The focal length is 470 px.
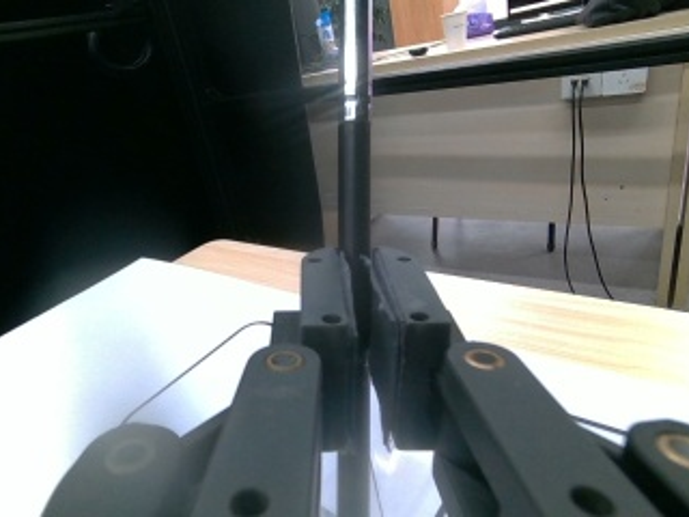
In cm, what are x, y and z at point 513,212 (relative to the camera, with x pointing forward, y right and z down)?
(139.9, 49.1, -13.5)

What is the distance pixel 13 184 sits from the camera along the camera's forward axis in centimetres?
99.8

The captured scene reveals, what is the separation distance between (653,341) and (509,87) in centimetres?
108.4

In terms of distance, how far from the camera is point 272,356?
6.9cm

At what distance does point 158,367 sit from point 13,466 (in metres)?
0.100

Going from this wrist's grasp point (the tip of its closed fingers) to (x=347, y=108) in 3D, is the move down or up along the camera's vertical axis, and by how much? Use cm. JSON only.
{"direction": "up", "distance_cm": 3.8}

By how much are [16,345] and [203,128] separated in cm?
108.3

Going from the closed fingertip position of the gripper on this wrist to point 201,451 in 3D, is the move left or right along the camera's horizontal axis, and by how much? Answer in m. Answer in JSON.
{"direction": "left", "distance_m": 0.020}

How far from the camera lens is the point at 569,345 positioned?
1.011 ft

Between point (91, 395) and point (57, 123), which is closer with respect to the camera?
point (91, 395)

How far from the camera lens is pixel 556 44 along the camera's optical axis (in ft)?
3.508

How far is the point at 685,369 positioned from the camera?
27.5 centimetres

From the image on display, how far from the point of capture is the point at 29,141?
101.9 centimetres

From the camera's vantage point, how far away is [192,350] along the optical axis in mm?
339

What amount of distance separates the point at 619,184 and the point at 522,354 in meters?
1.150

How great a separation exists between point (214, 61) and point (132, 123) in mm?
282

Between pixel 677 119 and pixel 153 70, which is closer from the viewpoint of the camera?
pixel 677 119

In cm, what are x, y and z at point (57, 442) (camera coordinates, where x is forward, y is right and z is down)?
(27.5, -17.7, 11.3)

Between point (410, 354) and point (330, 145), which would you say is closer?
point (410, 354)

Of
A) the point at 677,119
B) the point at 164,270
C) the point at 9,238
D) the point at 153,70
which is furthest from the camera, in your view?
the point at 153,70

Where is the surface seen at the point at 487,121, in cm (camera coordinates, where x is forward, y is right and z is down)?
(130.7, 39.0, -37.5)

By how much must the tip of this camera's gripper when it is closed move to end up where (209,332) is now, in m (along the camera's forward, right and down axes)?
(0.242, -0.105, 0.051)

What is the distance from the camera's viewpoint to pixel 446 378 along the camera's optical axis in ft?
0.230

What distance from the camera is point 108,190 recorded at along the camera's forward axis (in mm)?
1182

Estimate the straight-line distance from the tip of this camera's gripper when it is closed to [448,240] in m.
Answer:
1.862

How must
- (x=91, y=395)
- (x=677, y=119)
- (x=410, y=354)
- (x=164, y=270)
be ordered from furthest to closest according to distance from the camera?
(x=677, y=119), (x=164, y=270), (x=91, y=395), (x=410, y=354)

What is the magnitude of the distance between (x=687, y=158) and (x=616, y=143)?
0.491 ft
